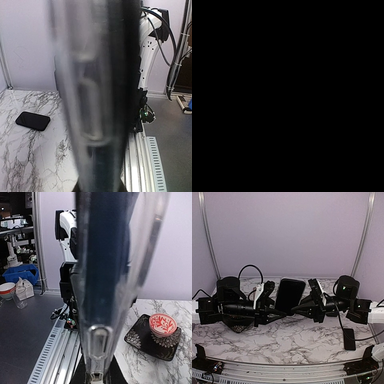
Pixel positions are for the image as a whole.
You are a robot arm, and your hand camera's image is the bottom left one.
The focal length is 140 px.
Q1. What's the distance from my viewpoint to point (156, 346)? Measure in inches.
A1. 17.1 inches

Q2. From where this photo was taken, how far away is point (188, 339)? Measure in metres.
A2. 0.459 metres

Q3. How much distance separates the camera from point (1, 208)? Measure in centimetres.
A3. 340.5 centimetres

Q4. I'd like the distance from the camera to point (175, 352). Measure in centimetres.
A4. 38.7 centimetres

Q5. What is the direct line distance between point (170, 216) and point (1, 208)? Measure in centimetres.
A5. 516.8 centimetres

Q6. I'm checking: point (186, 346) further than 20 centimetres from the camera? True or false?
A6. true

